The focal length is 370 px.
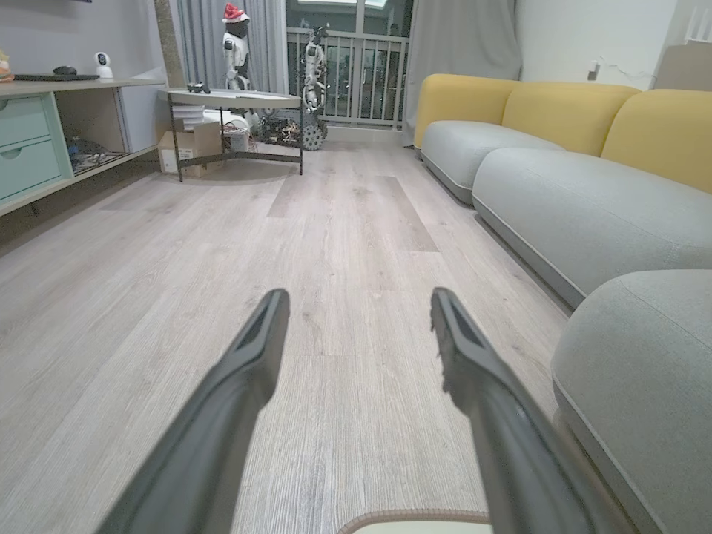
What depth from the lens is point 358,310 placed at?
104.2 cm

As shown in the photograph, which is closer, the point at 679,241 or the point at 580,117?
the point at 679,241

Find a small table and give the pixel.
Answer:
[231,104]

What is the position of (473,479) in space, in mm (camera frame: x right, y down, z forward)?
(195, 354, 599)

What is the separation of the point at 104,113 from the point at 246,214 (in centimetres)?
87.1

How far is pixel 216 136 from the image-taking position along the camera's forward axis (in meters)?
2.21

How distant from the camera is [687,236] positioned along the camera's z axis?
30.08 inches

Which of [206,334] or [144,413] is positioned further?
[206,334]

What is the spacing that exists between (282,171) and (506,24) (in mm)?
2449

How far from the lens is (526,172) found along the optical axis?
4.409 feet

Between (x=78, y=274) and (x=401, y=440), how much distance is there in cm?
109.9

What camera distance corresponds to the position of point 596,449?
562 mm

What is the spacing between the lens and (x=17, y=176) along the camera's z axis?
119.8 centimetres

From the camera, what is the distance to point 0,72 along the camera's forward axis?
1284 millimetres

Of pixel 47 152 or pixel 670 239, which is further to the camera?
pixel 47 152

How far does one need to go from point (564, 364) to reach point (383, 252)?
82.6cm

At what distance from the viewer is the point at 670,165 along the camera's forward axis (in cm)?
131.8

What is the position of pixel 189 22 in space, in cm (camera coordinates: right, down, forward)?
(-136.2, -199.7, 287.3)
